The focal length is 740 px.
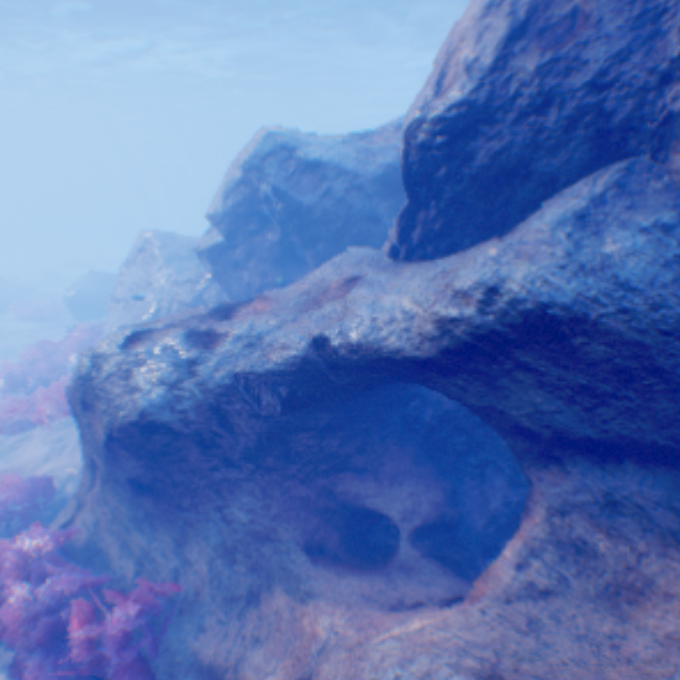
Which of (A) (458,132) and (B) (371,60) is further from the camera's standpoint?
(B) (371,60)

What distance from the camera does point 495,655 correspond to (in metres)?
5.11

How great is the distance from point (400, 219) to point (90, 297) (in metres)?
23.2

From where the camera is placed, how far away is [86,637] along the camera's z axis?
23.9 ft

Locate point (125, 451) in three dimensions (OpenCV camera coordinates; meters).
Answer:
(-2.35, 1.23, 7.88)

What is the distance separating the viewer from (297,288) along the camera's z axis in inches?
332

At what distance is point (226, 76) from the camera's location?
5198 centimetres

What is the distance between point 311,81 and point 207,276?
43272mm

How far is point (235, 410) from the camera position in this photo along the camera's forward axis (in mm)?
7335

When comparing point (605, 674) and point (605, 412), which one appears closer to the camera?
point (605, 674)

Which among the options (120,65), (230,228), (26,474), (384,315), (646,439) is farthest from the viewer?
(120,65)

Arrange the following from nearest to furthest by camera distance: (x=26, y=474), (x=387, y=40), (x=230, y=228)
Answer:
(x=26, y=474)
(x=230, y=228)
(x=387, y=40)

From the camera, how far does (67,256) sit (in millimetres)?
64303

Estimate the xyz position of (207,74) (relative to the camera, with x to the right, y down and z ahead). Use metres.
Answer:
(-9.10, -17.92, 50.86)

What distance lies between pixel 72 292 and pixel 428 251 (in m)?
23.9

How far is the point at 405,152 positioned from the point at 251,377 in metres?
2.63

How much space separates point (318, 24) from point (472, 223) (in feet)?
111

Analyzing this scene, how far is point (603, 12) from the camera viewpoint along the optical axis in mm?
5955

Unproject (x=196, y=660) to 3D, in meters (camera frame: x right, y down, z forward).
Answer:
(-1.44, 3.20, 7.10)

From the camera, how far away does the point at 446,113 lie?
6.68m

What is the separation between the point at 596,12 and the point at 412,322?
2.80m

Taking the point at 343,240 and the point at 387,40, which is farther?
the point at 387,40

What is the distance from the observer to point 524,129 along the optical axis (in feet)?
20.9
